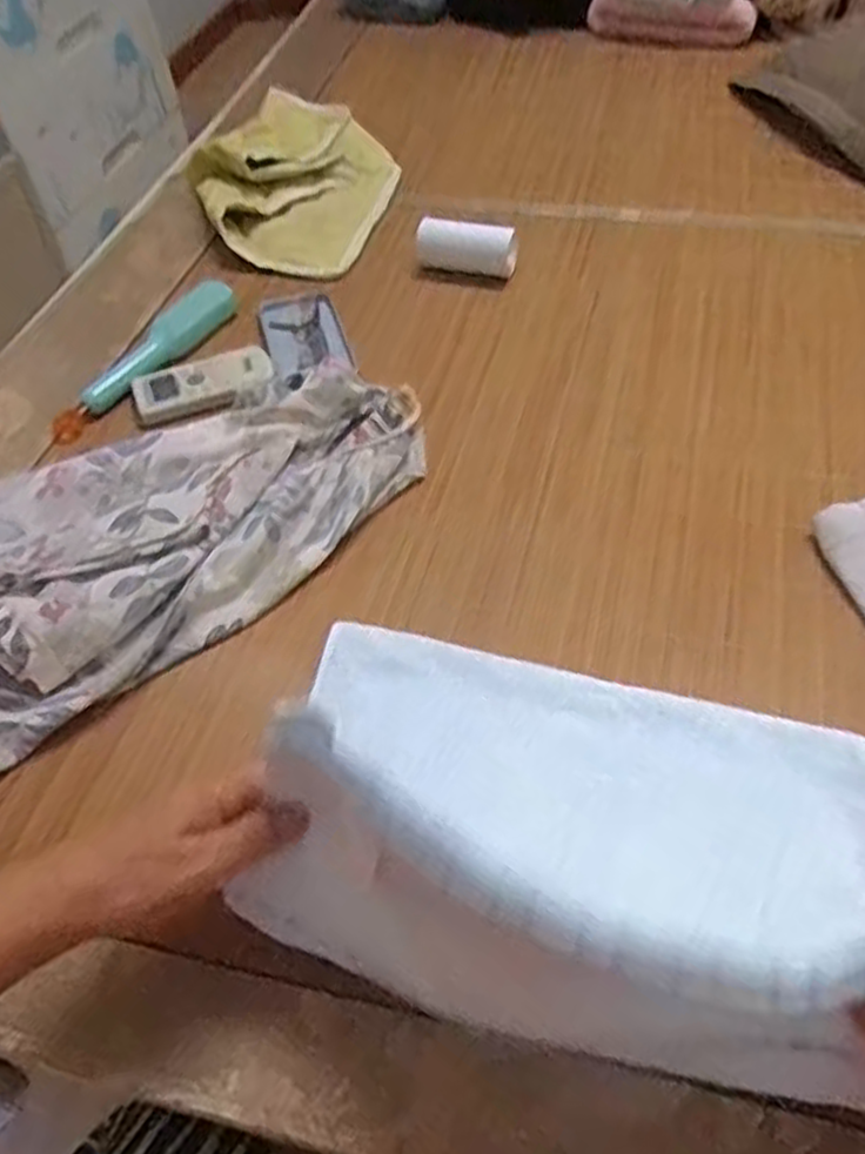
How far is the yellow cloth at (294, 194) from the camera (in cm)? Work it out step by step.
Edge pixels: (210, 137), (341, 276)
Actual size ≈ 23.0 cm
Apparent size = √((341 − 210)² + (276 − 137)²) = 191 px
Focal length ≈ 870 px
Distance from the camera = focal length × actual size ÷ apparent size = 870 × 23.0 ÷ 191 = 104.8 cm
